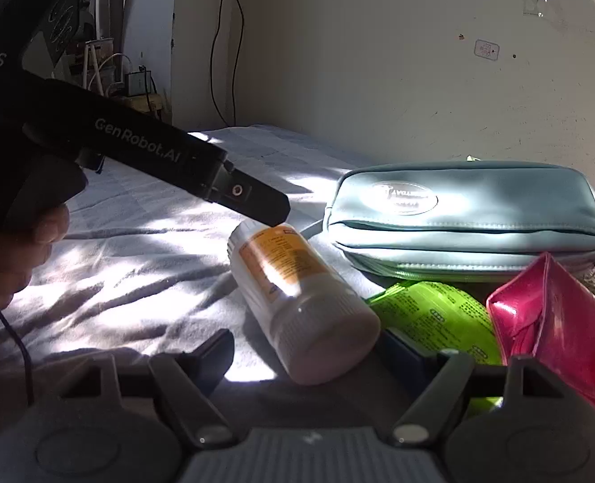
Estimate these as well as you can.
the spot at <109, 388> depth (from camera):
6.5 centimeters.
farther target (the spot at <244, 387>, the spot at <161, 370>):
The spot at <244, 387>.
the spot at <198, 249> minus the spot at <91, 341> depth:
9.4 centimeters.
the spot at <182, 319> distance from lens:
19.9 centimeters.
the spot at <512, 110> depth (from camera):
34.2 centimeters.
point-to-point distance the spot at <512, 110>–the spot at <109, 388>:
47.3 centimeters.
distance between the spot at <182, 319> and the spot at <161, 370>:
12.6 centimeters.
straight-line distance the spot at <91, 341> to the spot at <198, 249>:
11.8 centimeters.
